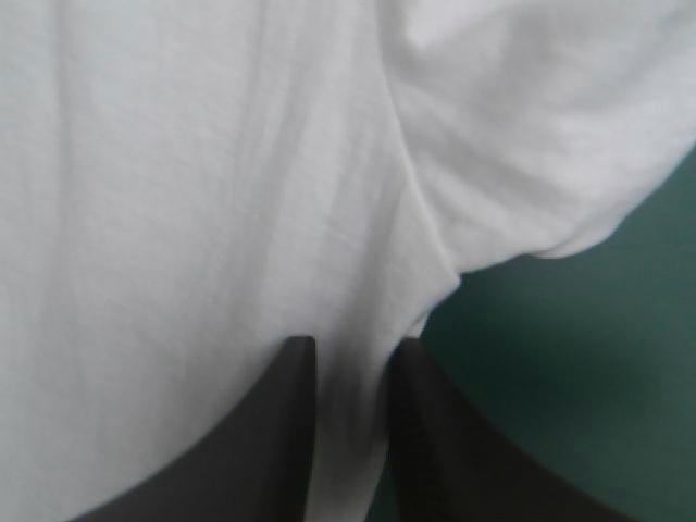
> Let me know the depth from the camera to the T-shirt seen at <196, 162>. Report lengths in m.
roughly 0.129 m
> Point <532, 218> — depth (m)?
roughly 0.113 m
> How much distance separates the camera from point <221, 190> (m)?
roughly 0.128 m
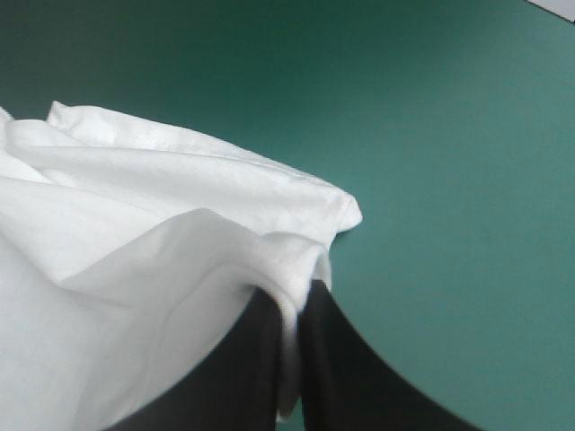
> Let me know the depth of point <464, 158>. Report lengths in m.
roughly 0.271 m
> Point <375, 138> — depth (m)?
roughly 0.269 m
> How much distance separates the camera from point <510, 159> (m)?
roughly 0.274 m
